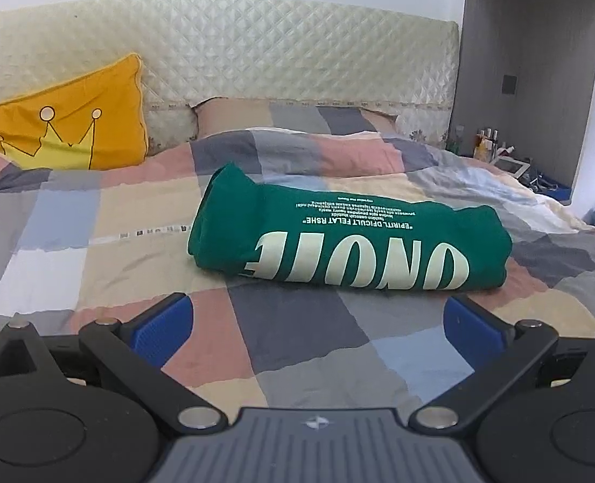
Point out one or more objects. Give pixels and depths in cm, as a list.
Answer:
- yellow crown cushion (62, 129): 96.4 cm
- green garment (347, 238): 59.1 cm
- checked bedspread (51, 254): 62.5 cm
- quilted headboard (223, 49): 117.0 cm

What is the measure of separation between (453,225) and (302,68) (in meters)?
0.860

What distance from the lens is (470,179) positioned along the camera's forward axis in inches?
43.22

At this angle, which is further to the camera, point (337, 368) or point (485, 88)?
point (485, 88)

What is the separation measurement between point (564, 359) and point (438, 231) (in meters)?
0.568

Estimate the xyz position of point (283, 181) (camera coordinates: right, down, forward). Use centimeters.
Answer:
(-3.5, -14.7, 98.8)

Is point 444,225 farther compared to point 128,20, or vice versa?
point 128,20

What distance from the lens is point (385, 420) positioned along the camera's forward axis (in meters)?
0.062

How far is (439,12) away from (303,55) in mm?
650

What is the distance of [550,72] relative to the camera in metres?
1.369

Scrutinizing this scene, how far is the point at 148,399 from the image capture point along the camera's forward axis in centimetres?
6.9

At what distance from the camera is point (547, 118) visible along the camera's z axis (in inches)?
56.97

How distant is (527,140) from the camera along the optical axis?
158.8cm

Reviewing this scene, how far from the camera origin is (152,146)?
1.206 meters

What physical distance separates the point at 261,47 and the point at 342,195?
78.8cm

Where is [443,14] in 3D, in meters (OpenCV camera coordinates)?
(0.590, -0.922, 1.390)

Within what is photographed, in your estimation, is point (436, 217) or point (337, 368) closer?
point (337, 368)

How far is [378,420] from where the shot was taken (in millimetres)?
62
